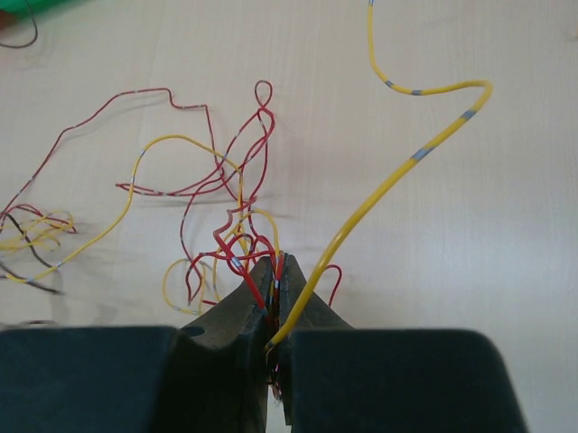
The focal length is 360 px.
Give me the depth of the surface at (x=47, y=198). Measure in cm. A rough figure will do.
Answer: 29 cm
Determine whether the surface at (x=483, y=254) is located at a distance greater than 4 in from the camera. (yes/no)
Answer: yes
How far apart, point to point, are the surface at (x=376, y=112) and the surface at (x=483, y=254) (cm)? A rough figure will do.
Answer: 11 cm
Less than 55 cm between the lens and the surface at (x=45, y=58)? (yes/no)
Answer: yes
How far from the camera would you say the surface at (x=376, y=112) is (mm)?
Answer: 234 mm
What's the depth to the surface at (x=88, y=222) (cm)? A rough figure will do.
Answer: 27 cm
